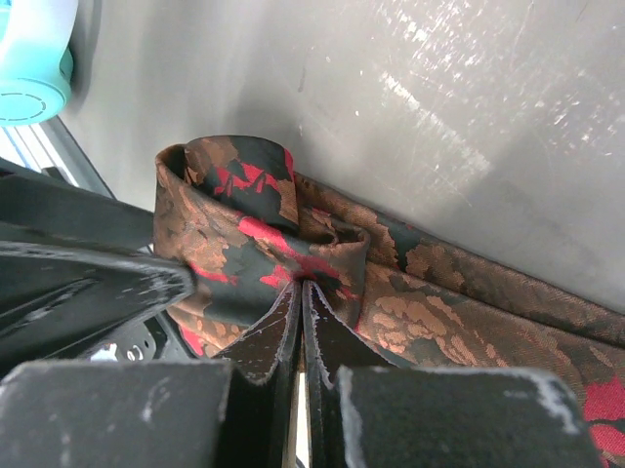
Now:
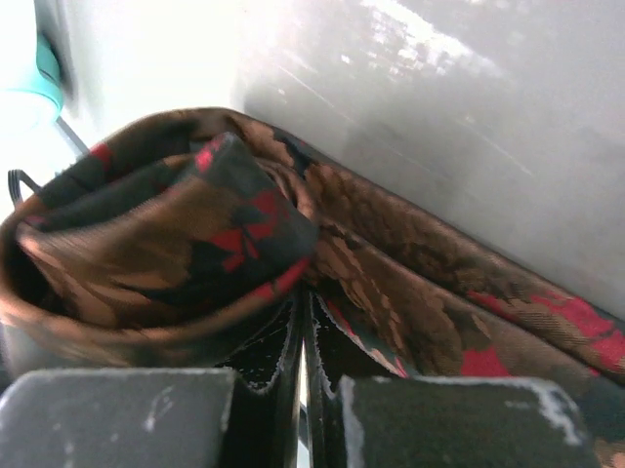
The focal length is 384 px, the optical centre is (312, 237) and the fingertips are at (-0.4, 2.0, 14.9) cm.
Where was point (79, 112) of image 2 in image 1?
[83, 113]
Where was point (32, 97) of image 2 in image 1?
[46, 90]
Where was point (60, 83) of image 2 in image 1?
[70, 85]
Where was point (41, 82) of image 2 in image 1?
[58, 79]
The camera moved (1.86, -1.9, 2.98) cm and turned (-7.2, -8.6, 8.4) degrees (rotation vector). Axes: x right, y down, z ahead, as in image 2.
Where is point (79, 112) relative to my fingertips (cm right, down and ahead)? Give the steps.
Match in image 1: (83, 113)
Lens distortion: small
Corrected for the turn = (83, 113) rotated by (7.2, 8.6, -8.4) degrees = (129, 100)
Parallax in x = 129 - 79 = 50 px
Pixels from centre = 129 - 312 = -183 px
Depth = (focal length × move right - pixels from centre × move ahead) / parallax = (384 × 1.86 - (-183) × 2.98) / 50 = (714.24 - (-545.34)) / 50 = 1259.58 / 50 = 25.2 cm
Right of the camera ≈ -15.5 cm
Down from the camera ≈ -8.3 cm
Offset = (right, down, depth) - fingertips = (-15.5, -8.3, 25.2) - (-0.4, 2.0, 14.9) = (-15.1, -10.3, 10.3) cm
If I closed now, would that point be between the fingertips? no
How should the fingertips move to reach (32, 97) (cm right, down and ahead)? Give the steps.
Match in image 1: (46, 90)
Lens distortion: small
Corrected for the turn = (46, 90) rotated by (7.2, 8.6, -8.4) degrees = (93, 84)
Parallax in x = 93 - 32 = 61 px
Pixels from centre = 93 - 312 = -219 px
Depth = (focal length × move right - pixels from centre × move ahead) / parallax = (384 × 1.86 - (-219) × 2.98) / 61 = (714.24 - (-652.62)) / 61 = 1366.86 / 61 = 22.4 cm
Right of the camera ≈ -16.5 cm
Down from the camera ≈ -8.4 cm
Offset = (right, down, depth) - fingertips = (-16.5, -8.4, 22.4) - (-0.4, 2.0, 14.9) = (-16.1, -10.4, 7.5) cm
If I closed now, would that point be between the fingertips? no
